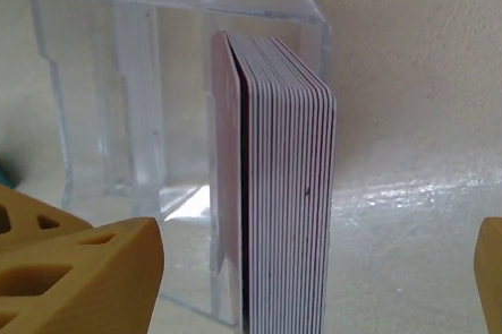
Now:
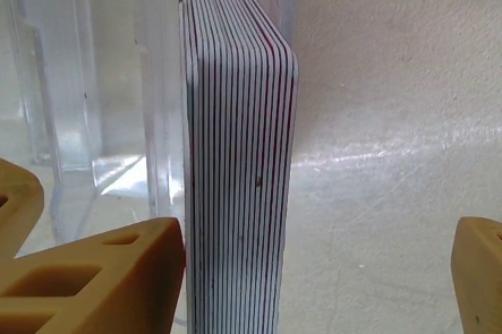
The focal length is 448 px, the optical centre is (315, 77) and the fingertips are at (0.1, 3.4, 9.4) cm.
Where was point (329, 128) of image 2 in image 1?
[364, 159]
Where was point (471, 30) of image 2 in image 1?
[489, 69]
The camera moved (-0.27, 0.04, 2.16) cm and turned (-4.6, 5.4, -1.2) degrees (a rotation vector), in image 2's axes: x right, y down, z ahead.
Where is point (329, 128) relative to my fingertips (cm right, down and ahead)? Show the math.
Match in image 1: (364, 159)
Lens distortion: small
Corrected for the turn = (364, 159) rotated by (4.6, -5.4, 1.2) degrees = (320, 122)
Shift in x = 320 - 329 = -9 px, too small to triangulate
Depth ~ 16.0 cm
Right of the camera = (x - centre x) * depth / focal length = (329 - 315) * 16.0 / 448 = 0.5 cm
Down from the camera = (y - centre y) * depth / focal length = (128 - 77) * 16.0 / 448 = 1.8 cm
From the fingertips = (right, down, depth) - fingertips = (0.5, 1.8, 16.0) - (0.1, 3.4, 9.4) = (0.4, -1.6, 6.6) cm
Between the fingers? no
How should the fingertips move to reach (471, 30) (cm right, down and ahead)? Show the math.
Match in image 1: (489, 69)
Lens distortion: small
Corrected for the turn = (489, 69) rotated by (4.6, -5.4, 1.2) degrees = (443, 37)
Shift in x = 443 - 471 = -28 px
Pixels from centre = 443 - 315 = 128 px
Depth = (focal length * move right - pixels from centre * move ahead) / shift = (448 * (-0.27) - 128 * 2.16) / (-28) = (-120.96 - 276.48) / (-28) = -397.44 / (-28) = 14.2 cm
Right of the camera = (x - centre x) * depth / focal length = (471 - 315) * 14.2 / 448 = 4.9 cm
Down from the camera = (y - centre y) * depth / focal length = (30 - 77) * 14.2 / 448 = -1.5 cm
From the fingertips = (right, down, depth) - fingertips = (4.9, -1.5, 14.2) - (0.1, 3.4, 9.4) = (4.8, -4.9, 4.8) cm
Between the fingers? no
